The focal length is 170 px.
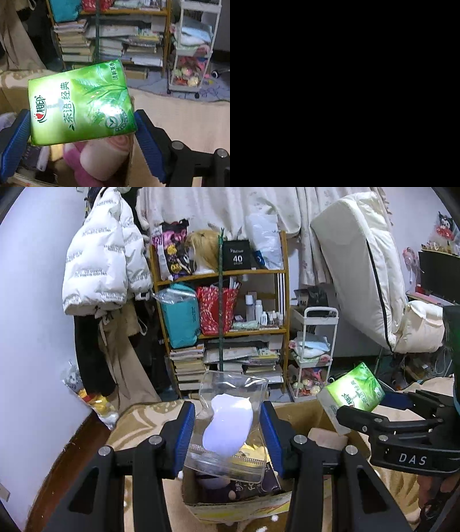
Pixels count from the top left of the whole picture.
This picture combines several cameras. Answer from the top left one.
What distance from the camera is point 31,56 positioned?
971 millimetres

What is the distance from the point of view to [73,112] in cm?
10.5

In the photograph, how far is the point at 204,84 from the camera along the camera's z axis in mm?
974

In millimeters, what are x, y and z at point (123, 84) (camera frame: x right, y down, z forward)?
(5, -6, 109)

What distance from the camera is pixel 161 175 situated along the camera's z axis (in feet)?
0.239

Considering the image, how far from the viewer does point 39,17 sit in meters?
0.934

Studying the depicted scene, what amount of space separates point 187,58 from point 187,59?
0.016 metres

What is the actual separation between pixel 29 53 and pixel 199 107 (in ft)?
3.278

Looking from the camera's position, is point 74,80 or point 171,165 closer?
point 171,165

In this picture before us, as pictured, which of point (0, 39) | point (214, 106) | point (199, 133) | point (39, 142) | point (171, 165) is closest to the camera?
point (171, 165)

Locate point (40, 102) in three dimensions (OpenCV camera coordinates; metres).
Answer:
(-0.051, 0.007, 0.107)

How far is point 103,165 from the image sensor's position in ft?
0.625

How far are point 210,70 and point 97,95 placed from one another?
1167 mm

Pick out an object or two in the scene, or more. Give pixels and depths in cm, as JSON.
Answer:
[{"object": "green tissue pack", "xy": [80, 102], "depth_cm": 10.6}, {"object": "pale rolled cloth", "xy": [105, 159], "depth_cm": 19.0}]

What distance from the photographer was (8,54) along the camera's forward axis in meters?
0.911

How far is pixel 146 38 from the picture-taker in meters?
0.906

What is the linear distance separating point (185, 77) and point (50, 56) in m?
0.914
